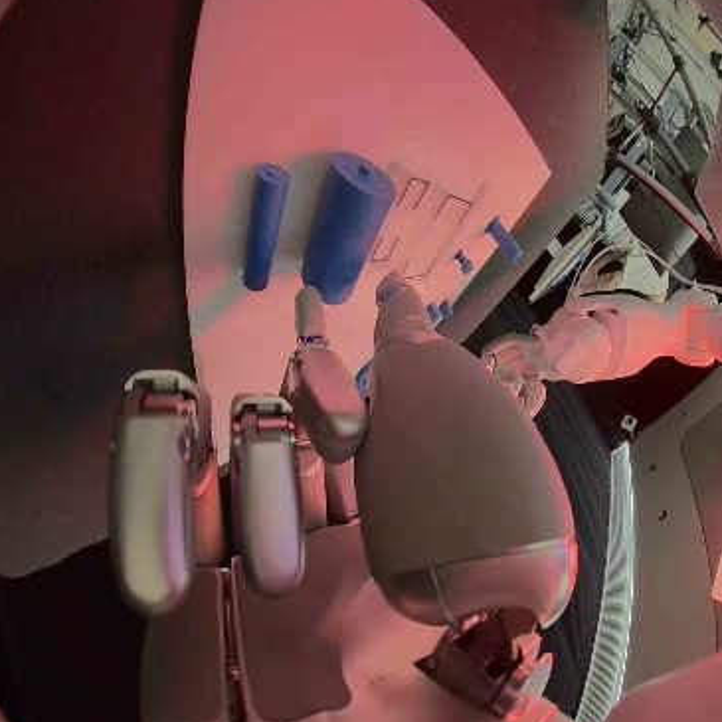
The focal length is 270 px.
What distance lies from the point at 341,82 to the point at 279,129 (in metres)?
0.030

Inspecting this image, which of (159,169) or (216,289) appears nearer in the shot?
(159,169)

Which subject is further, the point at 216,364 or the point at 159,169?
the point at 216,364

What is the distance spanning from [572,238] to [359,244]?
74.31 inches

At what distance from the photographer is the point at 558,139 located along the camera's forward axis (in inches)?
8.35

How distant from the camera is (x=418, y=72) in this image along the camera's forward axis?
0.319ft

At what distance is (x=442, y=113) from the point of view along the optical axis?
0.123 metres

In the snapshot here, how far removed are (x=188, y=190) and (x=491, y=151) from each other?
8.02 inches

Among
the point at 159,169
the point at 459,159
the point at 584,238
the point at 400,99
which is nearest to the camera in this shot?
the point at 159,169

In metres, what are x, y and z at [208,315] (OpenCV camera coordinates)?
(-0.086, -0.021, 0.136)

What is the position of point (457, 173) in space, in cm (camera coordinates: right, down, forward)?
(7.0, -11.0, 16.9)

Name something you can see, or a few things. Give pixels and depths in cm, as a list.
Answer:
- thin cylinder (264, 222): 10.1 cm
- thick cylinder (347, 222): 11.2 cm

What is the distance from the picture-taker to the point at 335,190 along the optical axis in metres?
0.106

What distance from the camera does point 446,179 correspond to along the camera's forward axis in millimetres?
167

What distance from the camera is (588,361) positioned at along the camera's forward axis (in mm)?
313

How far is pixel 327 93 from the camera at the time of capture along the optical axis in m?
0.088

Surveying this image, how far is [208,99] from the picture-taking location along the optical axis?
2.58 inches

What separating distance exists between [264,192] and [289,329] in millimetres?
111
